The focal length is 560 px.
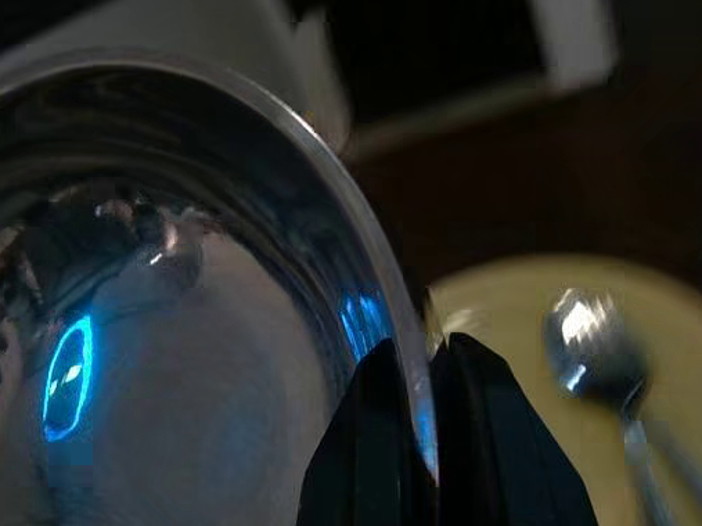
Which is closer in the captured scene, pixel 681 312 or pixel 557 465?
pixel 557 465

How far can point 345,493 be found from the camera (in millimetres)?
69

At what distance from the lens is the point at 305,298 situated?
12.5cm

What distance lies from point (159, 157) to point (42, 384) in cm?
6.8

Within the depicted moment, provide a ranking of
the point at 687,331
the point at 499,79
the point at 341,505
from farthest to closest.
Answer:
1. the point at 499,79
2. the point at 687,331
3. the point at 341,505

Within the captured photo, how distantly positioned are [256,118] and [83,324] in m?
0.082

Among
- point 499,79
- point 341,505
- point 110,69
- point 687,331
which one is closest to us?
point 341,505

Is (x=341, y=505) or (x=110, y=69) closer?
(x=341, y=505)

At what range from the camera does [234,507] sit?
119 mm

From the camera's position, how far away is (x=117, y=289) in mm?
145

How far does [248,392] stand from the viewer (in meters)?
0.126

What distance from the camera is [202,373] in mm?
131

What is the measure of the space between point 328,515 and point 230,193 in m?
0.080

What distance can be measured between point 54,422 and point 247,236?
70mm

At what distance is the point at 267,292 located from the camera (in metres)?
0.130

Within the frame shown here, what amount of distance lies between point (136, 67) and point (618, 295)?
22.2 centimetres

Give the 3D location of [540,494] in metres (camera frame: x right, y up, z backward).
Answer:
(0.023, -0.029, -0.068)

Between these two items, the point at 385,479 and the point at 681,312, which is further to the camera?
the point at 681,312

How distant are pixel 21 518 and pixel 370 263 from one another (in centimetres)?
11.5

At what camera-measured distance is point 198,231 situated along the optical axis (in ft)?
0.453

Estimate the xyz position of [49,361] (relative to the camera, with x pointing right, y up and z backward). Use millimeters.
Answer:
(-79, -26, -146)

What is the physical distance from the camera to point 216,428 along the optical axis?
4.94 inches

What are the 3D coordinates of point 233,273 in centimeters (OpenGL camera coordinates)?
(-2.8, -0.3, -13.5)
